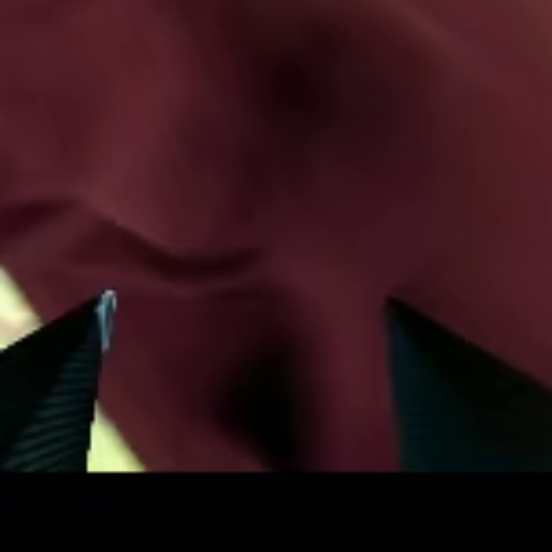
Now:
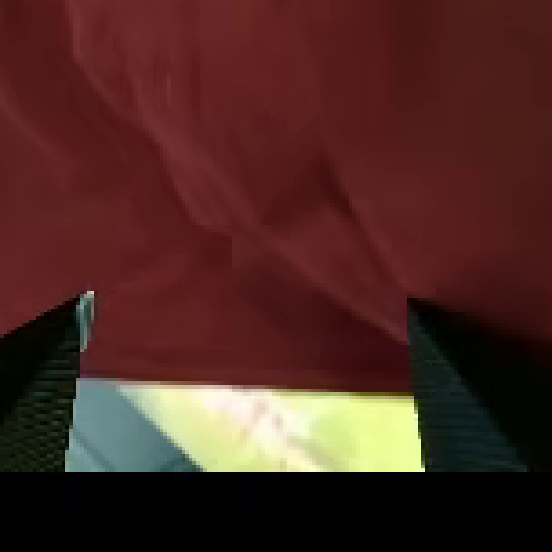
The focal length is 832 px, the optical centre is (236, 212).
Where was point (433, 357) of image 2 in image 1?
on the gripper
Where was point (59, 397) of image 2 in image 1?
on the gripper
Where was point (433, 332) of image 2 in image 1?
on the gripper
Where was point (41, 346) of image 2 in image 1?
on the gripper
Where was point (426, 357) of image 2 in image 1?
on the gripper
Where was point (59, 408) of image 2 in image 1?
on the gripper
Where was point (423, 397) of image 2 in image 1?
on the gripper
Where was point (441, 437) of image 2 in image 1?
on the gripper
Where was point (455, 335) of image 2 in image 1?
on the gripper
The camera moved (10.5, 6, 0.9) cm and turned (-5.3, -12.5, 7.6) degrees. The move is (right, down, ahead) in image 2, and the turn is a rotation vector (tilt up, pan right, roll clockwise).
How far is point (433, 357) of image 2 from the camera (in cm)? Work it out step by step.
Same point in image 1: it moves with the camera, so can't triangulate
Depth: about 17.4 cm
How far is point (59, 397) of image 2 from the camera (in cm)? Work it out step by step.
Same point in image 1: it moves with the camera, so can't triangulate
Depth: about 17.8 cm
